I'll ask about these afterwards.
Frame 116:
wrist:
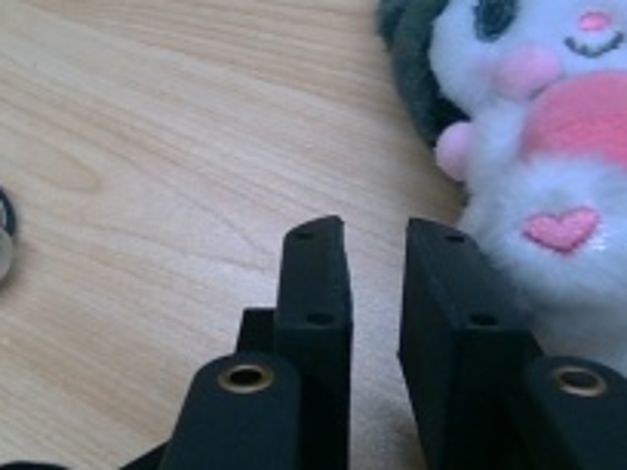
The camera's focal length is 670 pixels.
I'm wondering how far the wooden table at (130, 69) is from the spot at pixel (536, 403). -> ~0.149 m
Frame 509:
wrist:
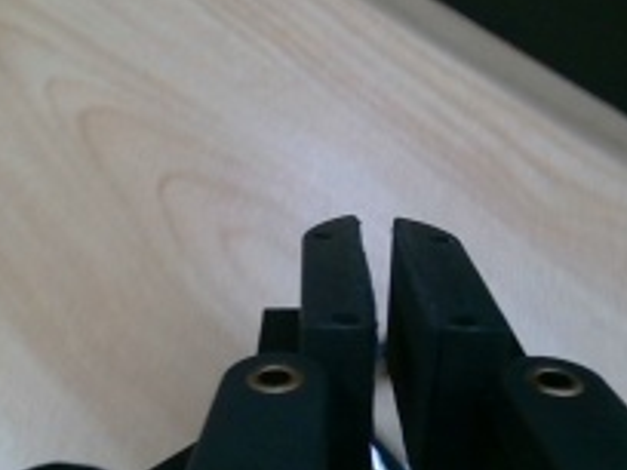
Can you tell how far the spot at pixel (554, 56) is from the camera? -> ~0.169 m
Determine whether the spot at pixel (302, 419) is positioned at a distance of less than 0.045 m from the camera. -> no
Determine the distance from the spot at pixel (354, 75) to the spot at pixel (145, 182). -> ~0.060 m
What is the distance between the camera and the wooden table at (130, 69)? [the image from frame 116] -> ~0.181 m
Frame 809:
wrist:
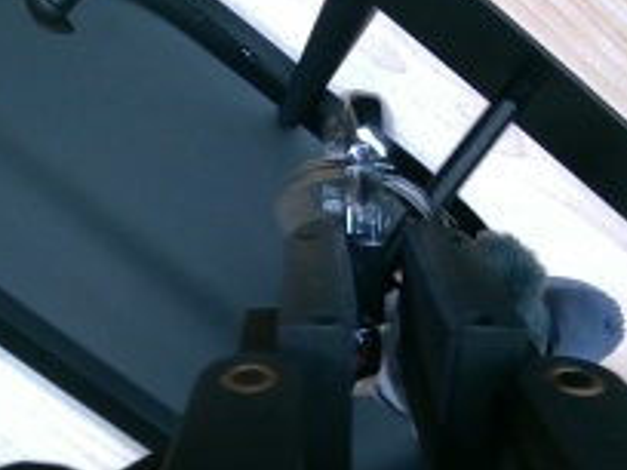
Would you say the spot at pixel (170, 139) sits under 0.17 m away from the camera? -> no
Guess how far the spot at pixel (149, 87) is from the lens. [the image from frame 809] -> ~0.282 m
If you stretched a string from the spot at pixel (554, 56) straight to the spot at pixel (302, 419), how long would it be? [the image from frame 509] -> ~0.137 m
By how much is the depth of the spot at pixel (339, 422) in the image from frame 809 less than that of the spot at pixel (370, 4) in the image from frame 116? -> 0.111 m
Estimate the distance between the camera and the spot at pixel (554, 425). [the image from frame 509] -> ~0.064 m
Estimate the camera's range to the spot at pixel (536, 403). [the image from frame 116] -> ~0.065 m
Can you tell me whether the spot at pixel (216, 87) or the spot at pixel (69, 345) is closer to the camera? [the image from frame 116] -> the spot at pixel (69, 345)
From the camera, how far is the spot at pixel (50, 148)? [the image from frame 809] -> ~0.277 m
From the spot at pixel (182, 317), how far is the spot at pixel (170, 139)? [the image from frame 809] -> ~0.075 m
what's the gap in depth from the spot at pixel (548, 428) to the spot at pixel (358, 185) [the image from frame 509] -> ~0.091 m
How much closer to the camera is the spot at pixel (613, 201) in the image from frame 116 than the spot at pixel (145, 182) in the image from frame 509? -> 0.074 m
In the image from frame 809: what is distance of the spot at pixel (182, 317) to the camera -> ~0.283 m
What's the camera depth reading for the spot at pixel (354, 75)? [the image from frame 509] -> ~0.172 m
